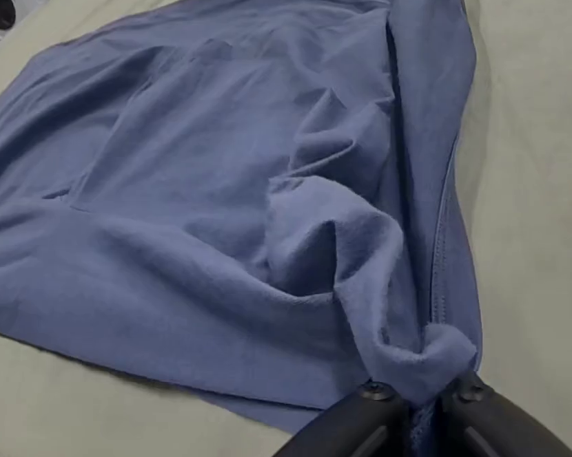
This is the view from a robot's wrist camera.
Query: Which of these is closer to the viewer: the surface at x=500, y=40 or the surface at x=451, y=160?
Result: The surface at x=451, y=160
Query: Let me know the depth of the surface at x=181, y=230. (Unit: mm)
Result: About 174 mm
Query: How far does the camera sit from the surface at x=205, y=189? (Unit: mm)
Result: About 190 mm
Query: What distance separates the surface at x=411, y=155 from the camera? (Unit: mm)
Result: About 151 mm
Query: the surface at x=244, y=198 further than 410 mm from cam
Yes or no?
Result: No
Query: Give the depth of the surface at x=102, y=267 relative to the camera. (Unit: mm)
Result: About 184 mm
